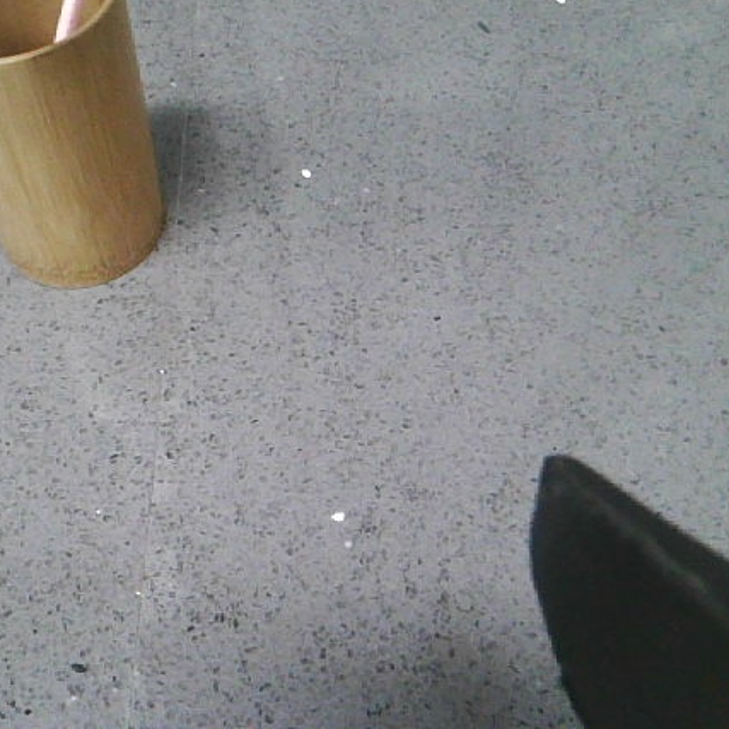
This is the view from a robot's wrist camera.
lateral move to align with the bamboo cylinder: 8 centimeters left
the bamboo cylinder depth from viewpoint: 30 centimeters
